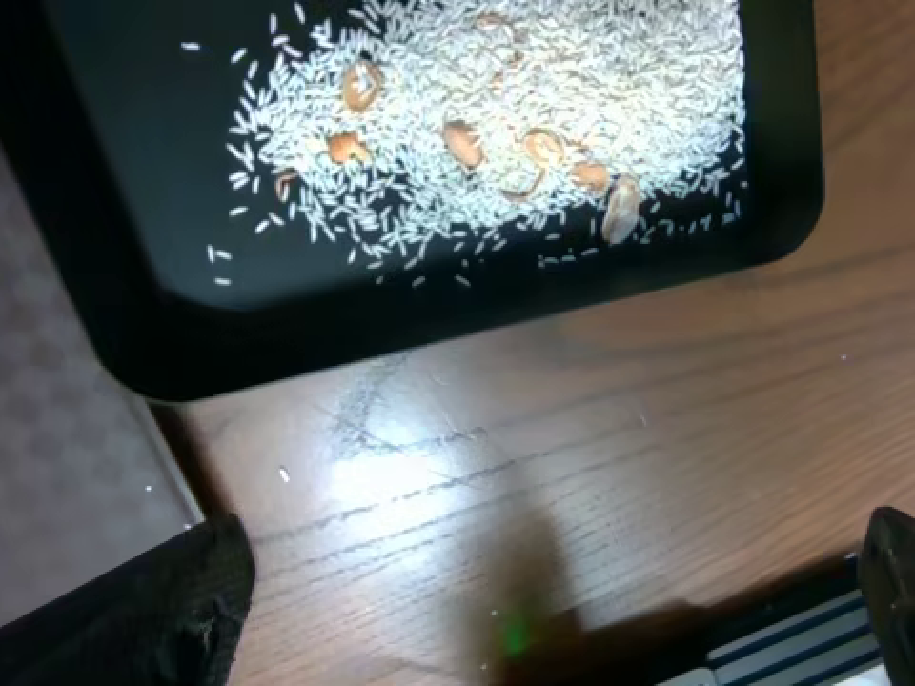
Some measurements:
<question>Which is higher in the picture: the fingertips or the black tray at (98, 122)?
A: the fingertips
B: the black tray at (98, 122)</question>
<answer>B</answer>
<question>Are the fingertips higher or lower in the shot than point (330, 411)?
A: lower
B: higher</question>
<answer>A</answer>
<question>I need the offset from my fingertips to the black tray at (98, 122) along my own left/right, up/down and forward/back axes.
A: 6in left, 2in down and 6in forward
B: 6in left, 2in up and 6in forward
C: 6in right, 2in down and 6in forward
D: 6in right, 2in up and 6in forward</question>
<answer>B</answer>
